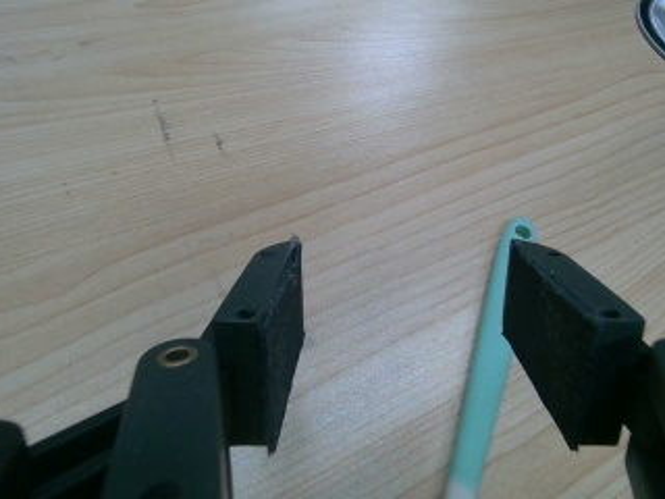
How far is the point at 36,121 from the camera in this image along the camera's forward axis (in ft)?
0.685

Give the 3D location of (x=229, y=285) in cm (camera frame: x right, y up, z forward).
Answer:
(-3.8, -1.4, 17.1)

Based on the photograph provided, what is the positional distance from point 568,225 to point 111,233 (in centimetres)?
19.2

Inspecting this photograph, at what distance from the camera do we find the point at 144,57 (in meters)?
0.237

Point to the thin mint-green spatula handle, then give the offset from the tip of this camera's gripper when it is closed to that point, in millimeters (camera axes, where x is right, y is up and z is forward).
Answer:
(489, 364), offset (39, -33, 44)

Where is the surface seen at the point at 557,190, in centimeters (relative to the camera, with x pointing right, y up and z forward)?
(10.6, 2.8, 20.6)

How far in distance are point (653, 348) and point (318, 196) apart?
0.145 m

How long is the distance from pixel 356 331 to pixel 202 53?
0.173 meters

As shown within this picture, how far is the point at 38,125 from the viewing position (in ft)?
0.682

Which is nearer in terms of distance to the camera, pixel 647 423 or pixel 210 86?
pixel 647 423

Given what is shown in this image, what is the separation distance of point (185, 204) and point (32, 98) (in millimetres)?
98

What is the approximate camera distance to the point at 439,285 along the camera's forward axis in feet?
0.574

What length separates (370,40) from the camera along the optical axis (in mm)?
258

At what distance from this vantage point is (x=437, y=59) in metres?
0.253

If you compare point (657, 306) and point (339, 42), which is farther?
point (339, 42)

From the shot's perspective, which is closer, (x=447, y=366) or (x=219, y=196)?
(x=447, y=366)

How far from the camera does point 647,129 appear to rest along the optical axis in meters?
0.233

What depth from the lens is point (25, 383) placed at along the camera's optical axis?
0.488ft
